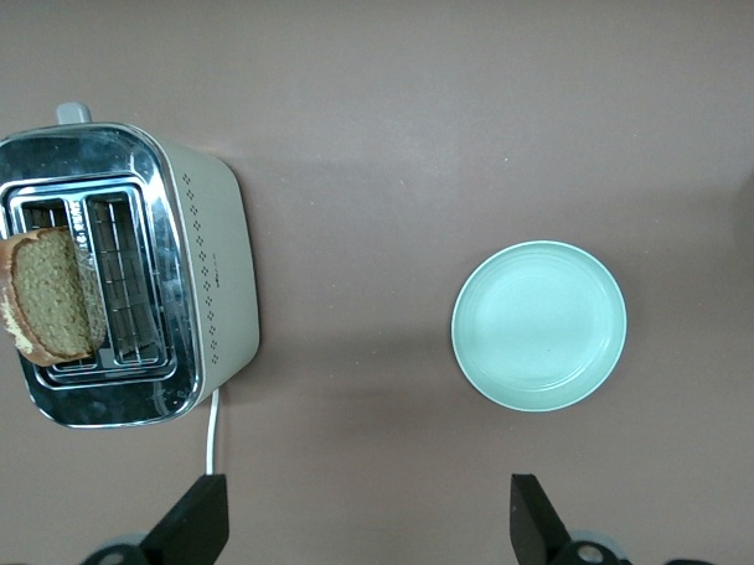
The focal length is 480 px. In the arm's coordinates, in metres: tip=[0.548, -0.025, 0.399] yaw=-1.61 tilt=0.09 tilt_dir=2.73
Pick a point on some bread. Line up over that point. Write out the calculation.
Bread: pixel (51, 304)
Going straight down, the gripper lands at: (403, 296)
Error right in the image: about -0.264 m
Error up in the image: about 0.030 m
Image right, in the arm's axes = (cos(yaw), sin(yaw)) = (cos(-1.61), sin(-1.61)) = (-0.039, -0.999)
Image up, in the arm's axes = (-sin(yaw), cos(yaw)) = (0.999, -0.039)
Move = error right * image right + error up * image up = -0.264 * (-0.039, -0.999) + 0.030 * (0.999, -0.039) = (0.040, 0.263) m
Goal = tip + move = (0.548, -0.025) + (0.040, 0.263) = (0.588, 0.238) m
Length of the move = sqrt(0.040^2 + 0.263^2) = 0.266 m
Lined up already (within 0.02 m)? 0.266 >= 0.02, so no
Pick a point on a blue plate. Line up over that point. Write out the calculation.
Blue plate: pixel (538, 319)
Going straight down, the gripper lands at: (403, 296)
Error right in the image: about 0.158 m
Error up in the image: about -0.028 m
Image right, in the arm's axes = (cos(yaw), sin(yaw)) = (cos(-1.61), sin(-1.61)) = (-0.039, -0.999)
Image up, in the arm's axes = (-sin(yaw), cos(yaw)) = (0.999, -0.039)
Move = error right * image right + error up * image up = 0.158 * (-0.039, -0.999) + (-0.028) * (0.999, -0.039) = (-0.034, -0.157) m
Goal = tip + move = (0.548, -0.025) + (-0.034, -0.157) = (0.514, -0.182) m
Length of the move = sqrt((-0.034)^2 + (-0.157)^2) = 0.161 m
Lined up already (within 0.02 m)? 0.161 >= 0.02, so no
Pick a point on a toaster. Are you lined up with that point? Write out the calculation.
Toaster: pixel (150, 207)
Going straight down, the gripper lands at: (403, 296)
Error right in the image: about -0.192 m
Error up in the image: about 0.102 m
Image right, in the arm's axes = (cos(yaw), sin(yaw)) = (cos(-1.61), sin(-1.61)) = (-0.039, -0.999)
Image up, in the arm's axes = (-sin(yaw), cos(yaw)) = (0.999, -0.039)
Move = error right * image right + error up * image up = -0.192 * (-0.039, -0.999) + 0.102 * (0.999, -0.039) = (0.109, 0.188) m
Goal = tip + move = (0.548, -0.025) + (0.109, 0.188) = (0.657, 0.163) m
Length of the move = sqrt(0.109^2 + 0.188^2) = 0.217 m
Lined up (within 0.02 m)? 0.217 >= 0.02, so no
